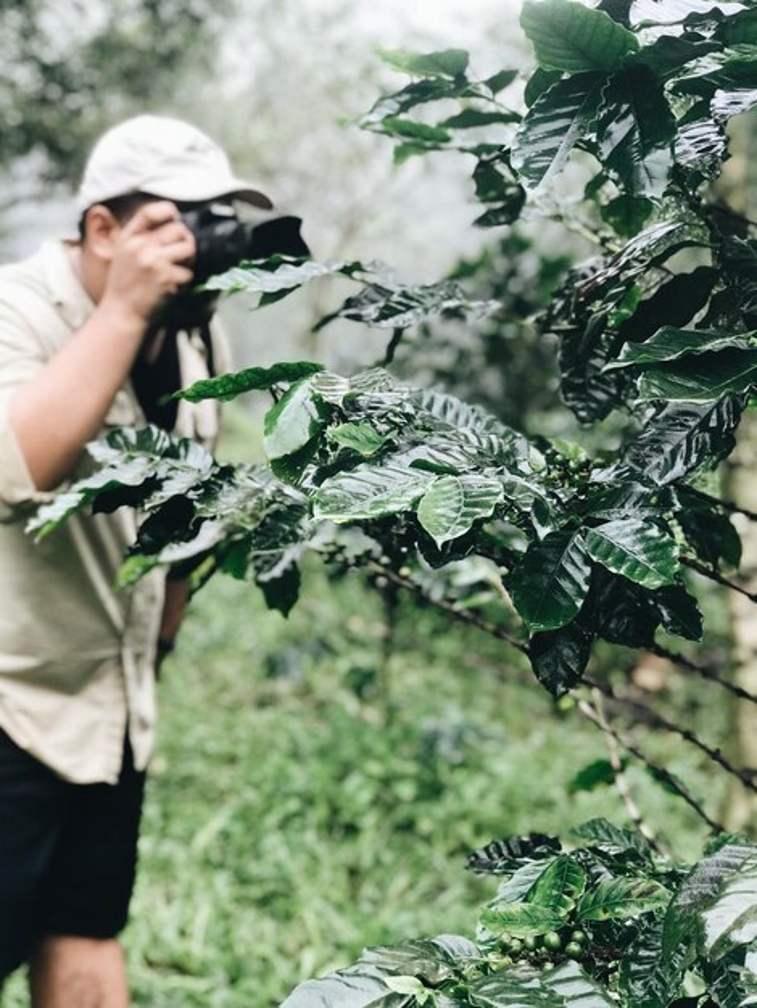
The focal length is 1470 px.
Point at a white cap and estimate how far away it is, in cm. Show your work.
Pixel: (161, 165)
Edge pixels: (89, 158), (271, 202)
Size in pixels = sqrt((271 - 89)^2 + (202 - 158)^2) = 187 px
Real size: about 22.7 cm
Depth = focal length * real size / size in pixels = 1470 * 22.7 / 187 = 178.4 cm
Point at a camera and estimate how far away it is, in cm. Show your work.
Pixel: (239, 237)
Edge pixels: (195, 240), (300, 234)
Size in pixels = sqrt((300 - 195)^2 + (240 - 234)^2) = 105 px
Real size: about 11.8 cm
Depth = focal length * real size / size in pixels = 1470 * 11.8 / 105 = 165.2 cm
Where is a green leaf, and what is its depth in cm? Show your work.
Pixel: (408, 305)
Edge pixels: (316, 324), (496, 301)
Size in pixels = sqrt((496 - 316)^2 + (324 - 301)^2) = 181 px
Real size: about 17.8 cm
Depth = focal length * real size / size in pixels = 1470 * 17.8 / 181 = 144.6 cm
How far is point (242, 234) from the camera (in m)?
1.653
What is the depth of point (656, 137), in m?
1.158
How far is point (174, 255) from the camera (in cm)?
166.4
